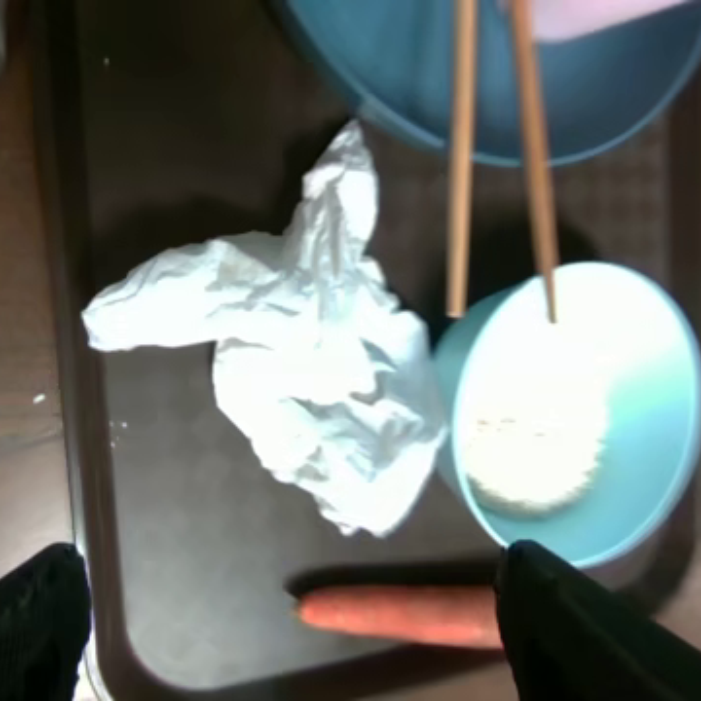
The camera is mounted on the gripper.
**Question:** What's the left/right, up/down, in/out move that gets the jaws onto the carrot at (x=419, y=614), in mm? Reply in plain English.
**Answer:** Should be 55 millimetres to the right, 140 millimetres down and 116 millimetres forward.

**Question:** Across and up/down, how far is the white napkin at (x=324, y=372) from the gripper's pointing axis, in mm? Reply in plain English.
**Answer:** The alignment correction needed for the white napkin at (x=324, y=372) in the gripper frame is 14 millimetres to the right and 34 millimetres down.

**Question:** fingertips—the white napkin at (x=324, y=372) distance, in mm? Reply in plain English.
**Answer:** The gap is 134 millimetres.

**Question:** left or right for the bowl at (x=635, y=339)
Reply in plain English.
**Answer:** From what I can see, right.

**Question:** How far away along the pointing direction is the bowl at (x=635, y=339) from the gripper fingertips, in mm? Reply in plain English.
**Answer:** Something like 172 millimetres.

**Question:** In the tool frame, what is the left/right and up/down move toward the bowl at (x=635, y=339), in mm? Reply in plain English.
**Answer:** Aligning the claw with the bowl at (x=635, y=339) in the gripper frame takes 149 millimetres to the right and 41 millimetres down.

